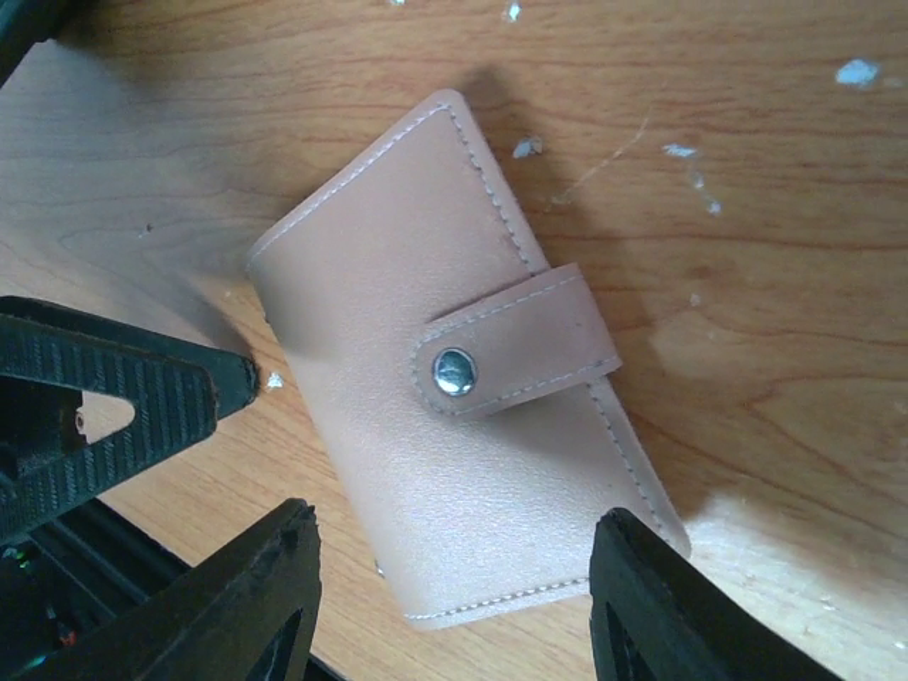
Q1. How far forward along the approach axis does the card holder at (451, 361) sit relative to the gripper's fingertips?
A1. Around 29 millimetres

